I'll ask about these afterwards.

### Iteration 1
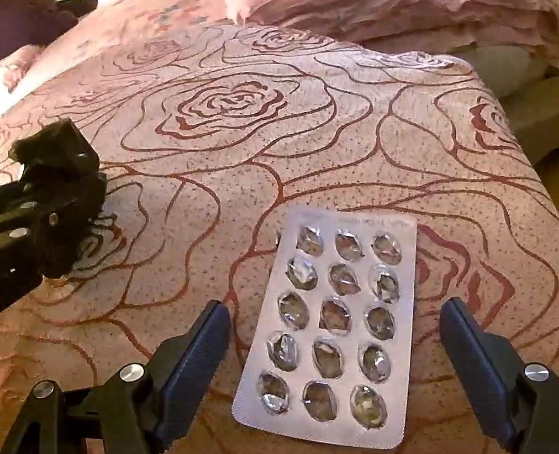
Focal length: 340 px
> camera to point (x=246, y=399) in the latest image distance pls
0.105 m.

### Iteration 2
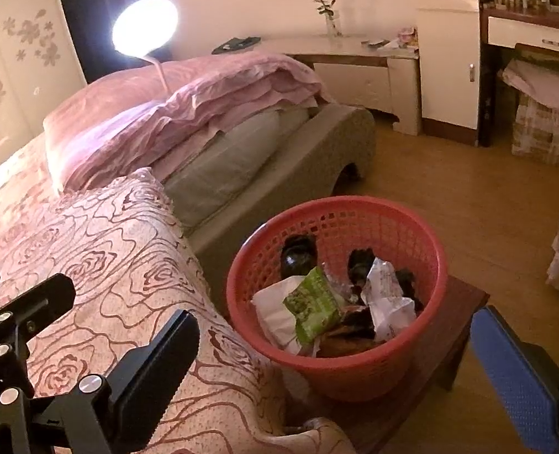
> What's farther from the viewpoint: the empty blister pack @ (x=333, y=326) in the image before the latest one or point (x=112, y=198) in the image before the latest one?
Point (x=112, y=198) in the image before the latest one.
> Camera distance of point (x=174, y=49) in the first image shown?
0.313 m.
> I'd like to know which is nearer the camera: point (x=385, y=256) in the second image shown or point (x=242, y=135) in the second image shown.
Point (x=385, y=256) in the second image shown.
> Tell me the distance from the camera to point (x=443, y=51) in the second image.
1.134 m.
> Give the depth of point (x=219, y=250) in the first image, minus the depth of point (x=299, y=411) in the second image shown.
-0.230 m.
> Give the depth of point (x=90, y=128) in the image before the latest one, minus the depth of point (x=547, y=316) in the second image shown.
-0.434 m.
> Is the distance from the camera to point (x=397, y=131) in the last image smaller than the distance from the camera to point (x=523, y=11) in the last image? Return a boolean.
False
